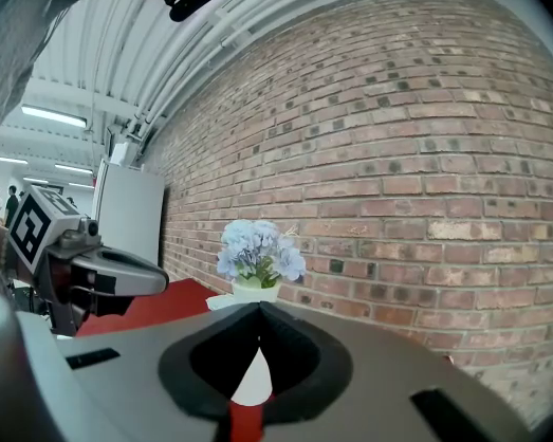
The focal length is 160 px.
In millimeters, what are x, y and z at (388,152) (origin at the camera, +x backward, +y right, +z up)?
(-404, 328, 198)

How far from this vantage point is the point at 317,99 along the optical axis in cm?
54.0

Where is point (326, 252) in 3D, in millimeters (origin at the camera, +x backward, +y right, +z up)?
(-483, 154, -95)

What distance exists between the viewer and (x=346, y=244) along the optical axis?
0.45 meters

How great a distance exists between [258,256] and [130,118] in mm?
3189

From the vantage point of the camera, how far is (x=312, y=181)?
1.737 feet

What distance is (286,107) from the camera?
0.62 meters

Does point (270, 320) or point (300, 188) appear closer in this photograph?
point (270, 320)

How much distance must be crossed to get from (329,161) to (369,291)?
1.354 ft

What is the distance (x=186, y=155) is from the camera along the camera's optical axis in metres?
1.11

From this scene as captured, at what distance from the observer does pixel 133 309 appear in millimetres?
415

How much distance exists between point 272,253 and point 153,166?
7.666 feet

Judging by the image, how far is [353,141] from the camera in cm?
46.2

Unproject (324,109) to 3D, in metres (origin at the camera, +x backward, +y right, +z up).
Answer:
(-0.523, 0.183, 0.412)

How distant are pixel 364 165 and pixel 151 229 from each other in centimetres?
144.0

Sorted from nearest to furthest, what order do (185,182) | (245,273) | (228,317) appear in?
(228,317) < (245,273) < (185,182)

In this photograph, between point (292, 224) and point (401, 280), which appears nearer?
point (401, 280)

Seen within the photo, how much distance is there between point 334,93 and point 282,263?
645 millimetres

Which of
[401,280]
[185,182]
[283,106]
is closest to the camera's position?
[401,280]

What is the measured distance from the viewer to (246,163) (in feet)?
2.33

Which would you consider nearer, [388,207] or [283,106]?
[388,207]

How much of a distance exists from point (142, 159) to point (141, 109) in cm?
151.2

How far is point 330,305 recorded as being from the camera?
45.1cm
